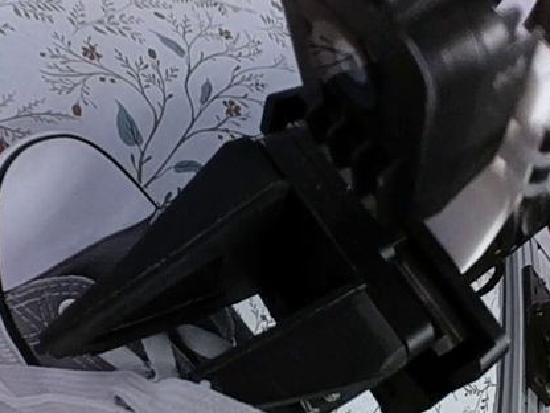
| depth to pixel (x=131, y=160) | 9.2 inches |
| Distance (pixel (x=32, y=1), pixel (x=544, y=266)) | 27.1 inches |
| camera-to-pixel (x=436, y=281) distance | 4.2 inches |
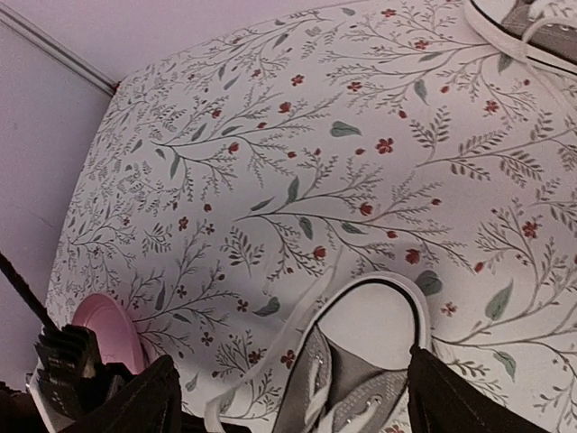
| depth to pixel (x=204, y=63) | 17.5 inches |
| Distance (pixel (x=157, y=39), pixel (x=427, y=266)) | 22.6 inches |
| camera-to-pixel (x=193, y=64) distance | 18.2 inches |
